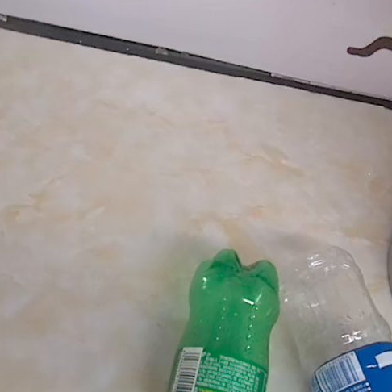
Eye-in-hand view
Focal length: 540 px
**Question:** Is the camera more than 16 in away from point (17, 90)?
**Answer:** Yes

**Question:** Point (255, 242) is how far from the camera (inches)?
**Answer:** 17.6 in or so.

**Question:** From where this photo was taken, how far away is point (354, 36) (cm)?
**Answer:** Maybe 58.3 cm.

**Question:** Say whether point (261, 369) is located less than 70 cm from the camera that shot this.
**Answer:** Yes

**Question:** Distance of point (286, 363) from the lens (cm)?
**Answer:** Point (286, 363) sits about 38.6 cm away.

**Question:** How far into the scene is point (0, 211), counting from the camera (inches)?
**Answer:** 16.8 in from the camera.

